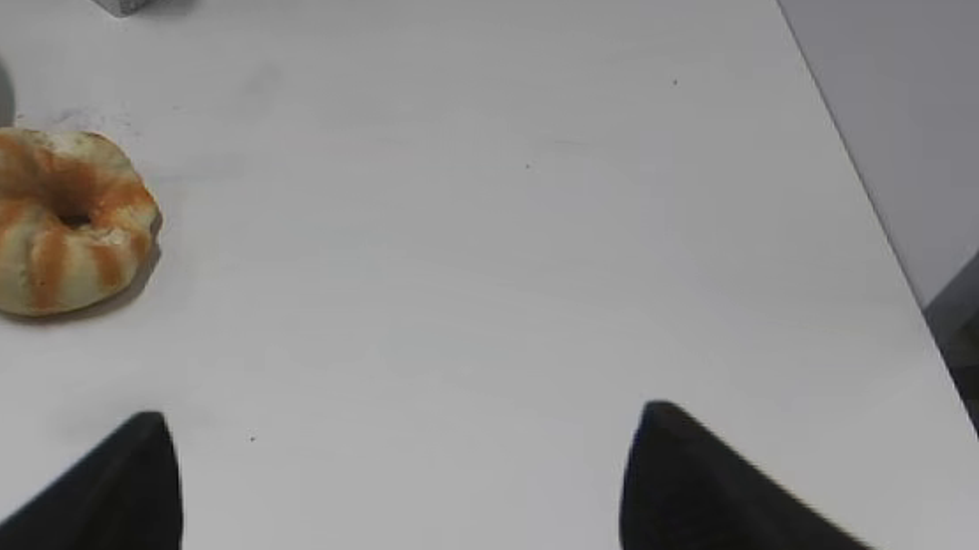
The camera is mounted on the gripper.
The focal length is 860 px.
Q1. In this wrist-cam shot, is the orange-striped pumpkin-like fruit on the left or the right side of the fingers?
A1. left

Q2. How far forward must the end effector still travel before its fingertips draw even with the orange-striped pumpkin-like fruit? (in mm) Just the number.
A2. 283

